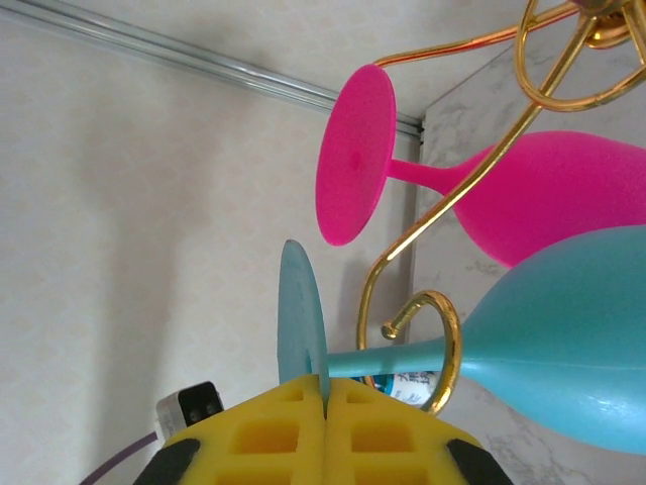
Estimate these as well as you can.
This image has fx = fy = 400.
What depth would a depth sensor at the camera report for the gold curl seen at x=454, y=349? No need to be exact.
10 centimetres.
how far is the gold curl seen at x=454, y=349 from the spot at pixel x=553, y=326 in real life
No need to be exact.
4 centimetres.
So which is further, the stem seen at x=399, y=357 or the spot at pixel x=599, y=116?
The spot at pixel x=599, y=116.
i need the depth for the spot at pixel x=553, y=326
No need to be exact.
11 centimetres.
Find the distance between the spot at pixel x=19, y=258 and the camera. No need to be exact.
57 centimetres.
